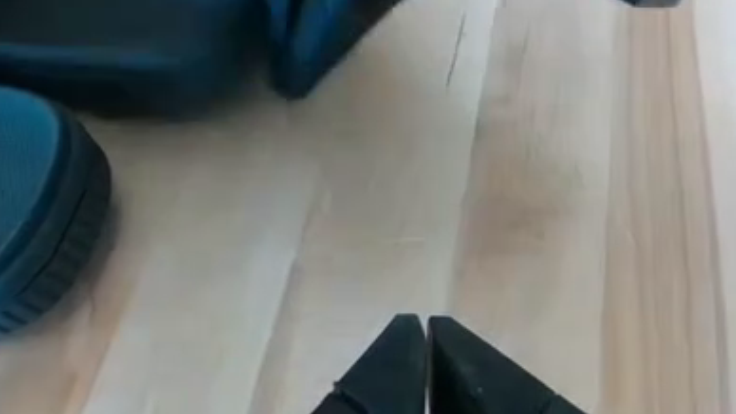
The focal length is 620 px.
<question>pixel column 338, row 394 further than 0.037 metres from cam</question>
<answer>Yes.</answer>
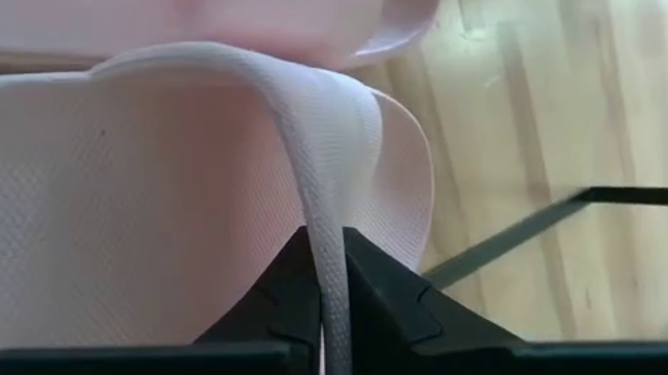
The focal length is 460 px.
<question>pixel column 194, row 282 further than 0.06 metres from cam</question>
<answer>Yes.</answer>
